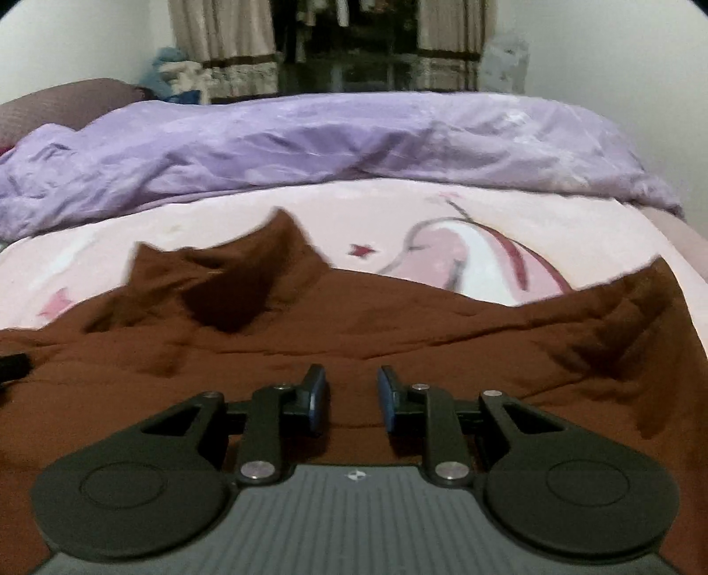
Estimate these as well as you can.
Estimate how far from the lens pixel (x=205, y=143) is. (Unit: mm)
The camera is separated from pixel (x=205, y=143) by 482 mm.
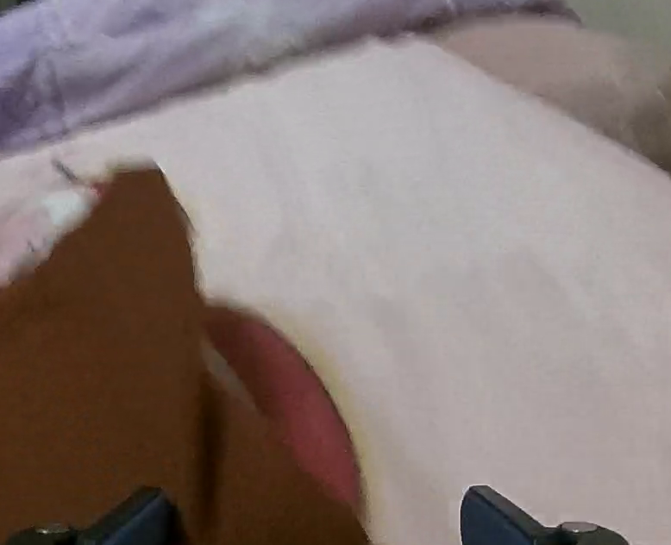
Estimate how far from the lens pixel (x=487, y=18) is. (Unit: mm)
The camera is separated from pixel (x=487, y=18) by 642 mm.
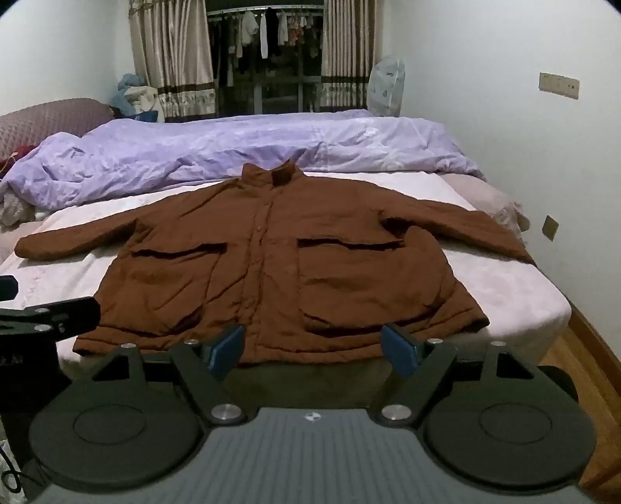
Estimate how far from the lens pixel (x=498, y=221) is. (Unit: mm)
The camera is separated from pixel (x=498, y=221) by 689 mm.
